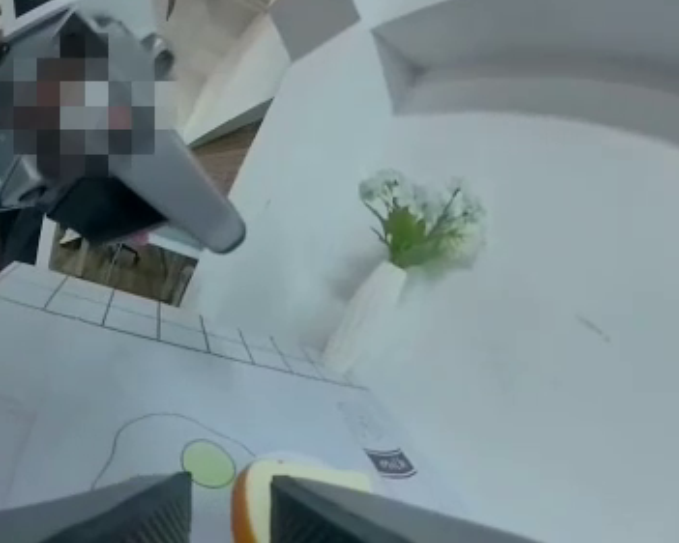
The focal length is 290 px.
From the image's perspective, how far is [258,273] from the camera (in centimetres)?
70.5

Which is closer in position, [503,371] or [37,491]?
[37,491]

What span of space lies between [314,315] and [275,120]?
0.61m

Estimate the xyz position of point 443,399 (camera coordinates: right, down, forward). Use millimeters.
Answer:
(167, 183, 430)

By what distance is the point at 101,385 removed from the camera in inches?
7.02

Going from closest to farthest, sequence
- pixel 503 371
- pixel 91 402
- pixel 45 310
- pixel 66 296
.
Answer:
pixel 91 402, pixel 45 310, pixel 66 296, pixel 503 371

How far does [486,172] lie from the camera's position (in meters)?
0.52

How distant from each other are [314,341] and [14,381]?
0.59 metres

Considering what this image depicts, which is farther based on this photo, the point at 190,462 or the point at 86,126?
the point at 190,462

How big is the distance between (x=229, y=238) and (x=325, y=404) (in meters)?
0.32

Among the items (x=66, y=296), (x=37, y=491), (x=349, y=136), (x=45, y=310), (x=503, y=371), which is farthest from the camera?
(x=349, y=136)

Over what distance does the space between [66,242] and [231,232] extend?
3397 millimetres

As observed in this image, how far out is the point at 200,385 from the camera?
0.26 meters

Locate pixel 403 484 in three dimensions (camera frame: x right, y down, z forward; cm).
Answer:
(9.4, 24.6, 30.8)

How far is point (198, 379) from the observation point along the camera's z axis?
27.1cm

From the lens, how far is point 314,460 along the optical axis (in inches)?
10.17

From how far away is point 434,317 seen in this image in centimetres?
50.3

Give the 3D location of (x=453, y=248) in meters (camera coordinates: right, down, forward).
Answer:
(0.180, -0.039, 0.485)

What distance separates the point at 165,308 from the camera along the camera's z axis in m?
0.37

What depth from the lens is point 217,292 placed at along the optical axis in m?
0.74

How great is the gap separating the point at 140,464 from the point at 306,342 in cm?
54.8

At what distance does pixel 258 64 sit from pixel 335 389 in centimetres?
186.4

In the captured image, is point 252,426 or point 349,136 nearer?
point 252,426
